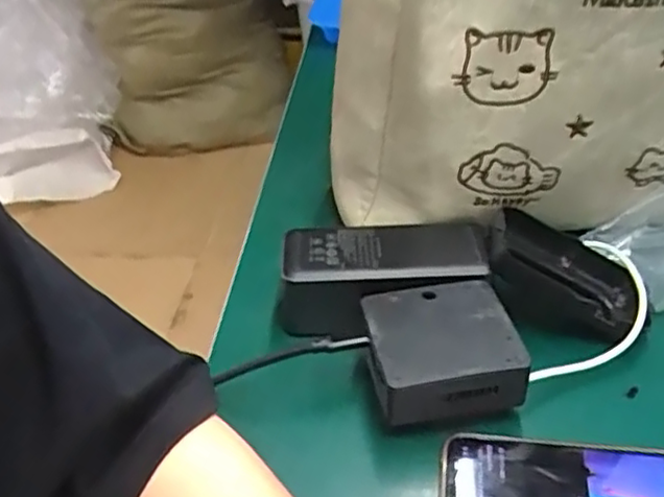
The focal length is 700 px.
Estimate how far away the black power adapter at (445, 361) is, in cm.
39.1
